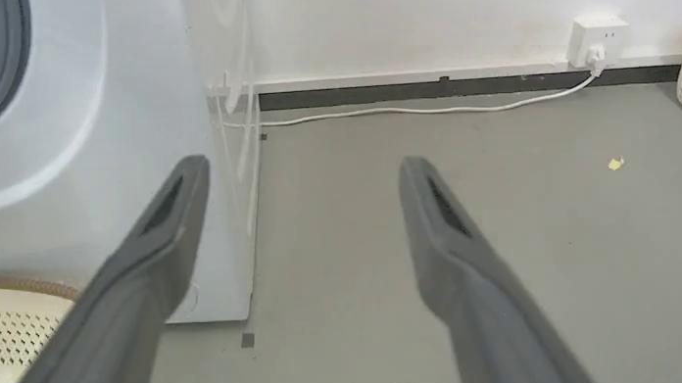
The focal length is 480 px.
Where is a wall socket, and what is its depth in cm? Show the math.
Location: (601, 30)
Edge pixels: (570, 42), (623, 42)
Apparent size = 623 - 570 = 53 px
Physical size ≈ 10.2 cm
Depth = focal length · physical size / apparent size = 480 · 10.2 / 53 = 92.4 cm
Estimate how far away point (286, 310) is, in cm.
65.2
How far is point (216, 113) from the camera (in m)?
0.464
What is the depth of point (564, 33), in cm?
95.4
